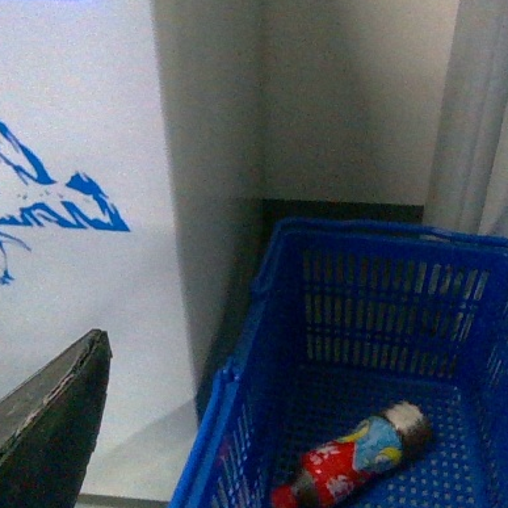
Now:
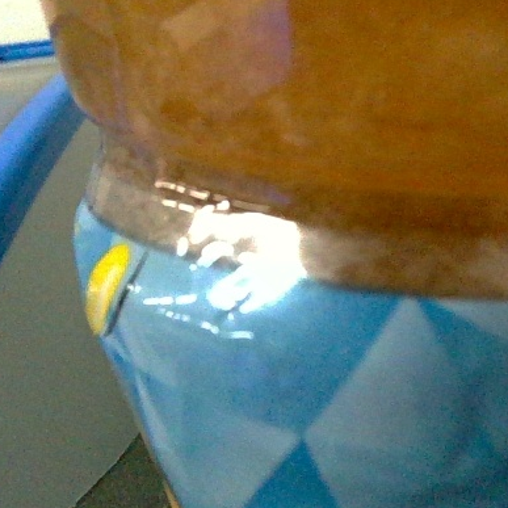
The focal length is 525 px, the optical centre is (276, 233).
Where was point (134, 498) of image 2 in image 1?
on the gripper
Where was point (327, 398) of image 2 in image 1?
out of view
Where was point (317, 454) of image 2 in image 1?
out of view
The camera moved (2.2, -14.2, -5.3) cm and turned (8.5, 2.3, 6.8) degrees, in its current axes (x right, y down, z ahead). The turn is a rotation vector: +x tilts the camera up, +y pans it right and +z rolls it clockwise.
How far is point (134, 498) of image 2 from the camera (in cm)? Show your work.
Match in image 1: it moves with the camera, so can't triangulate
Estimated depth ≈ 7.0 cm
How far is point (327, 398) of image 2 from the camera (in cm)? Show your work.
Match in image 1: out of view, so can't triangulate
Estimated depth ≈ 15.5 cm
